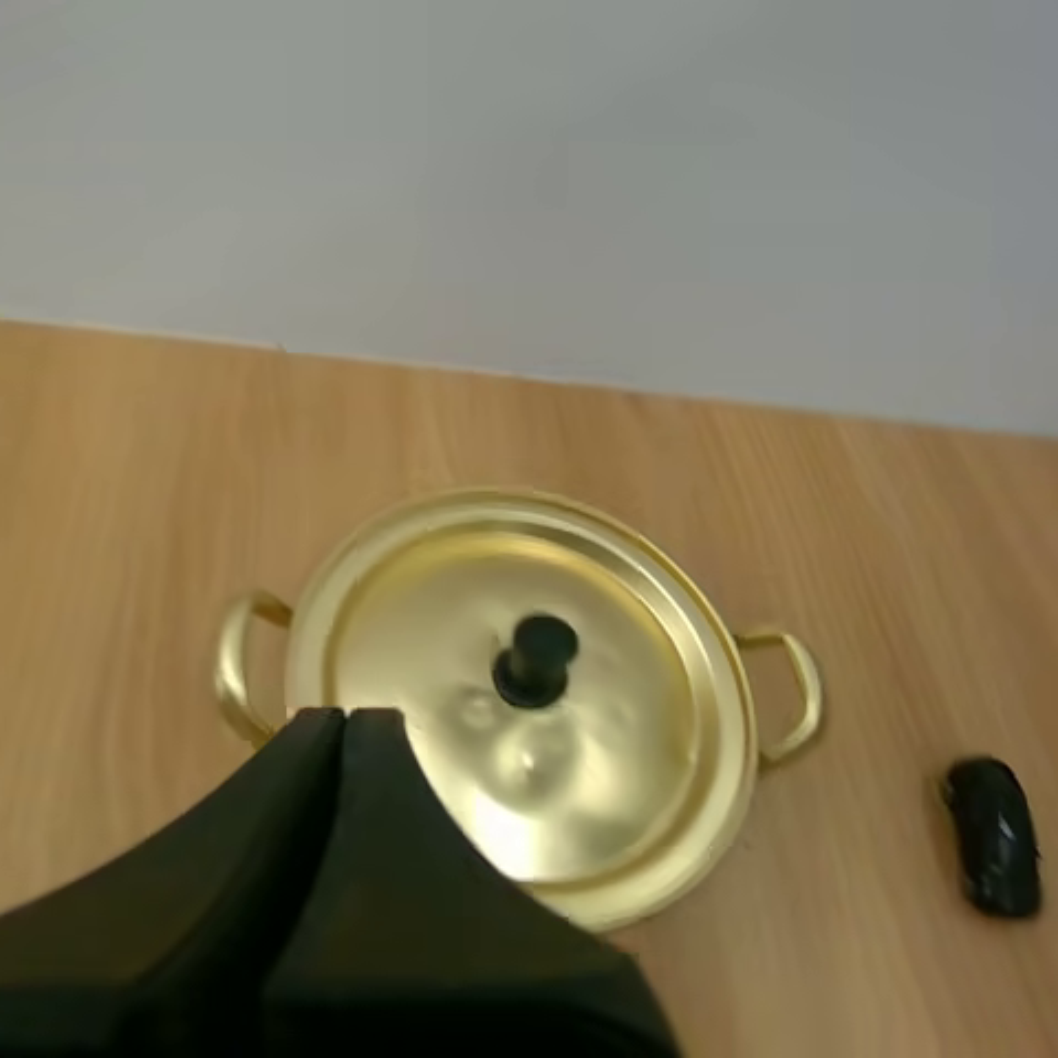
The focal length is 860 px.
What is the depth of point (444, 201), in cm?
41.4
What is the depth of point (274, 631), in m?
0.340
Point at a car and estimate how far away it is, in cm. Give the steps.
Pixel: (995, 834)
Opposite edges: (975, 756), (1012, 917)
Size in the image = sqrt((1012 - 975)**2 + (917 - 756)**2) = 165 px
Physical size ~ 6.6 cm
Depth = focal length * physical size / size in the image = 860 * 6.6 / 165 = 34.4 cm
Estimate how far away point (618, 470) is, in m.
0.471
